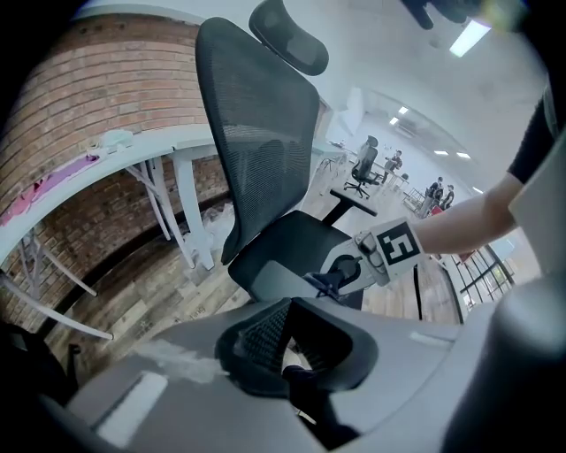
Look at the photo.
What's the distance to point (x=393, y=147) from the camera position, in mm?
3220 millimetres

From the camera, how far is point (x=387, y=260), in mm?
168 millimetres

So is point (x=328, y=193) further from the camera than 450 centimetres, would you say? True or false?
False

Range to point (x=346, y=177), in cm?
330.4 centimetres

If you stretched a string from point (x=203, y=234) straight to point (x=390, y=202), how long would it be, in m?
4.285 metres

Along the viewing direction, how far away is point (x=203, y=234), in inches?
23.2 inches

